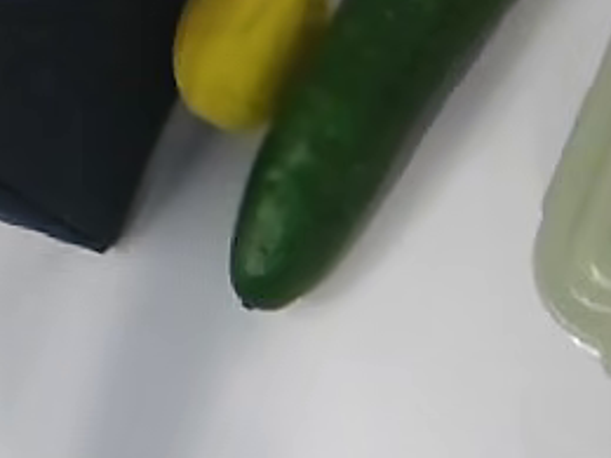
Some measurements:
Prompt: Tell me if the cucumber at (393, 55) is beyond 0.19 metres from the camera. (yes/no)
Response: Yes.

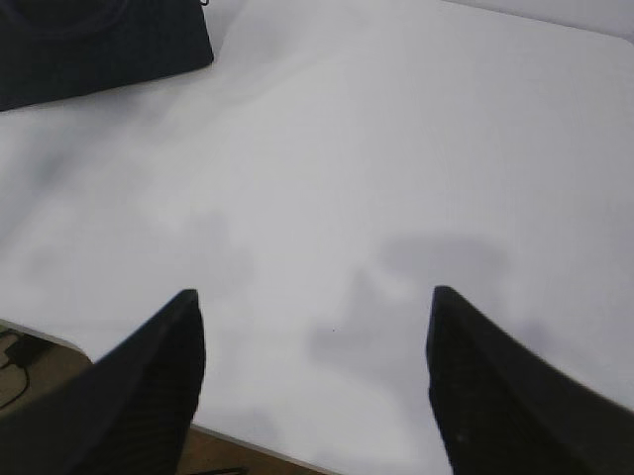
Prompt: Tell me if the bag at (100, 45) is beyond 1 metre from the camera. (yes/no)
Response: No.

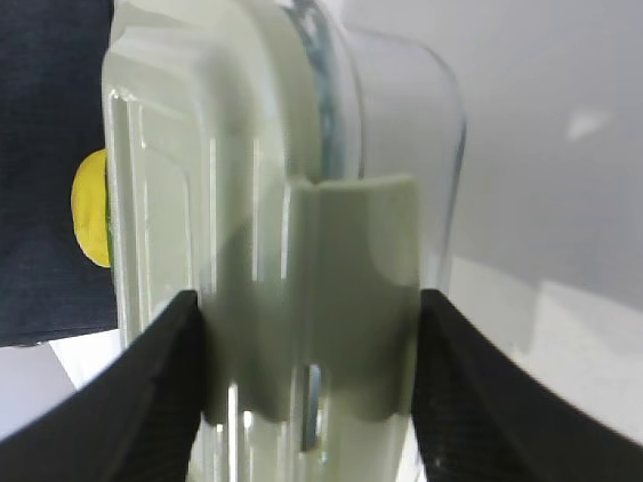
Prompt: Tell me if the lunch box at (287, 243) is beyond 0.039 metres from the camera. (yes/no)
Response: Yes.

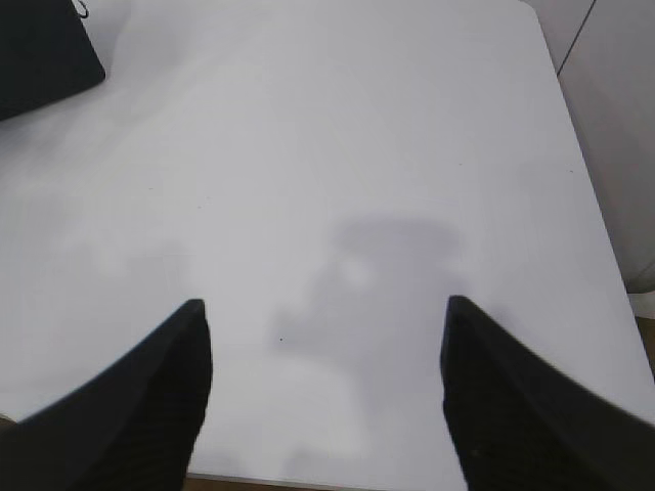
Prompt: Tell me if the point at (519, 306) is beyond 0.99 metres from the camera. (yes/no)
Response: No.

